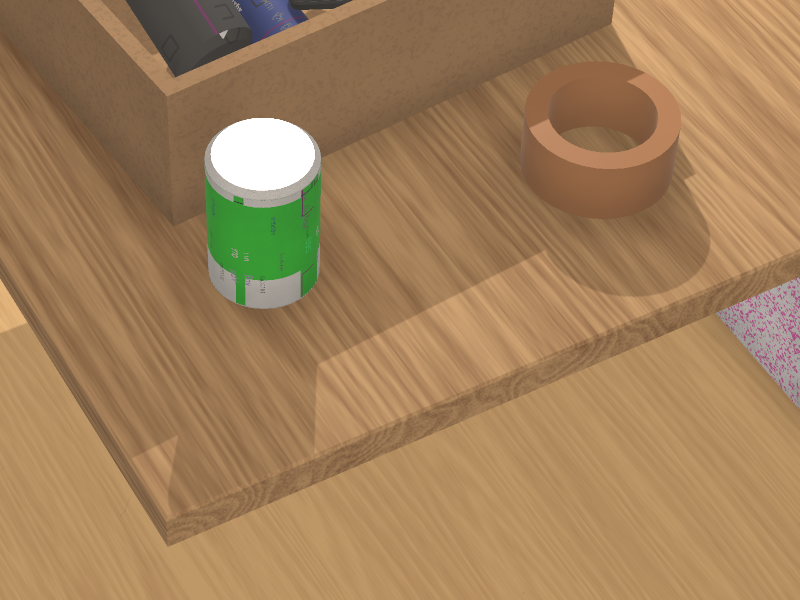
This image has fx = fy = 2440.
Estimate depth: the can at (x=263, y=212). roughly 1.53 metres
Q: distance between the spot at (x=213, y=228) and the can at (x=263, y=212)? roughly 0.05 metres
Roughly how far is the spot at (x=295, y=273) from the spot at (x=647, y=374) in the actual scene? roughly 0.89 metres
